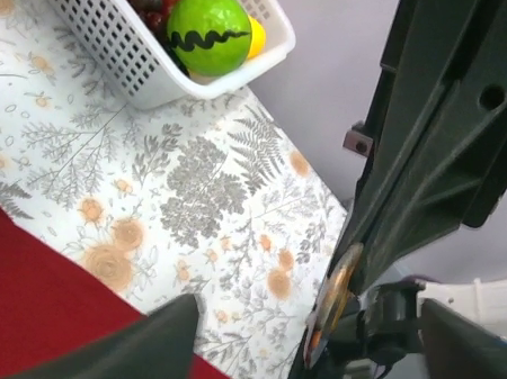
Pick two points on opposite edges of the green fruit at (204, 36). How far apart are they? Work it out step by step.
True size ≈ 7.8 cm
Edge pixels: (179, 58), (240, 5)
Size in the image = √((240 - 179)² + (58 - 5)²) = 81 px
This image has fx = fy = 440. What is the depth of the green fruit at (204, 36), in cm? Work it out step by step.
Depth = focal length · true size / size in the image = 440 · 7.8 / 81 = 42.4 cm
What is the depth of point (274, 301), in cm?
54.5
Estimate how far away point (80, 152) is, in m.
0.407
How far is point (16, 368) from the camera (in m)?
0.312
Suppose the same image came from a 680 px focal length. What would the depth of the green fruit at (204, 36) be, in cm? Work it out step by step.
Depth = focal length · true size / size in the image = 680 · 7.8 / 81 = 65.5 cm
